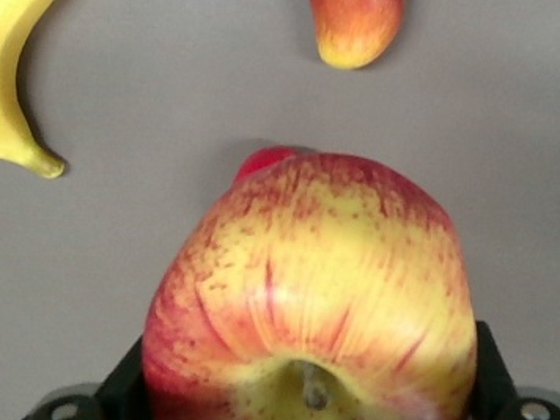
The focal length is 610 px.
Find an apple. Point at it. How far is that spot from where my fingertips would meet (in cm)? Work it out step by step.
Where the fingertips would meet: at (319, 364), depth ≈ 16.4 cm
Apple: at (309, 335), depth ≈ 11.2 cm
Forward = object depth - fingertip depth = 11.2 - 16.4 = -5.2 cm
Right of the fingertips ≈ 0.1 cm
Down from the fingertips ≈ -2.5 cm
Distance = sqrt(forward^2 + right^2 + down^2) = sqrt((-5.2)^2 + 0.1^2 + (-2.5)^2) = 5.8 cm
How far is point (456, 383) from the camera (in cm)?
12.0
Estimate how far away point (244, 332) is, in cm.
11.3
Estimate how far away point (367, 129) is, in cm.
46.0
